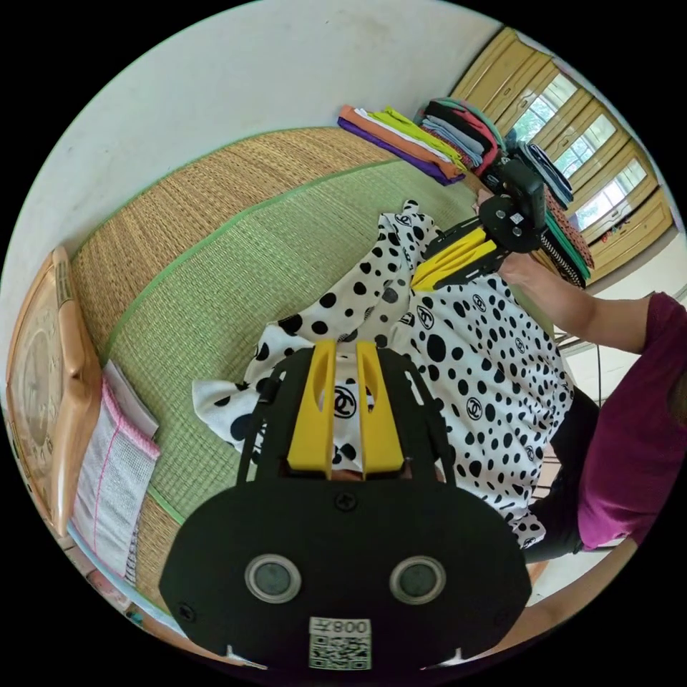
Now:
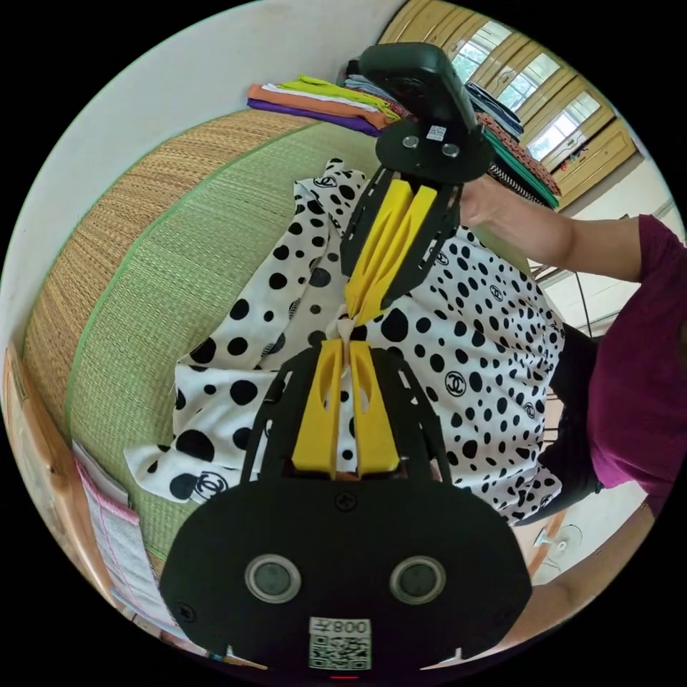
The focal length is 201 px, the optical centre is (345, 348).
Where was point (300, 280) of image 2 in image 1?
[376, 293]
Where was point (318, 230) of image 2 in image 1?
[394, 258]
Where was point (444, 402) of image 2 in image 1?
[463, 421]
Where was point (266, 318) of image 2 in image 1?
[347, 313]
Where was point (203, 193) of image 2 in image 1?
[303, 196]
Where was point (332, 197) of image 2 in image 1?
[408, 234]
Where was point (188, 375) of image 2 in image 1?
[278, 334]
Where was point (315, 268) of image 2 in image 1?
[388, 287]
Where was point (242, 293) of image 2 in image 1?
[331, 289]
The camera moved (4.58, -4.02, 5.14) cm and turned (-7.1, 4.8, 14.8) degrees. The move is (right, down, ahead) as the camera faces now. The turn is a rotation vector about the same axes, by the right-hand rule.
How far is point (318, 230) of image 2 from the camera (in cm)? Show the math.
Match in image 1: (394, 258)
Lens distortion: too large to triangulate
Depth ≈ 23.7 cm
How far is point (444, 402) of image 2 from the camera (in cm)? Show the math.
Match in image 1: (463, 421)
Lens distortion: too large to triangulate
Depth ≈ 23.7 cm
